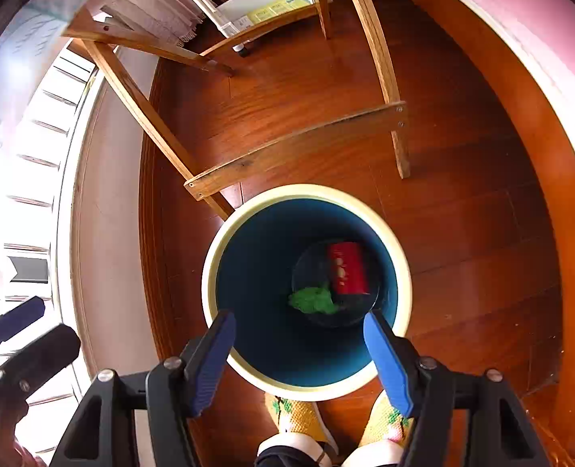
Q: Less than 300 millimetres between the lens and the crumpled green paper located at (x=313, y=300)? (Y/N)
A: N.
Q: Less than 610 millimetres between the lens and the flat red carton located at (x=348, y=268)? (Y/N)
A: Y.
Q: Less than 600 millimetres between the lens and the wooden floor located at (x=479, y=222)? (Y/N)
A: Y.
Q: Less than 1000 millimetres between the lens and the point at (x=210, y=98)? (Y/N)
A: Y.
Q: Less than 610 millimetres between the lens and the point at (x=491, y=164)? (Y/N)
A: Y.
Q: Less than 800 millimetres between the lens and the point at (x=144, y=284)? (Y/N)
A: Y.
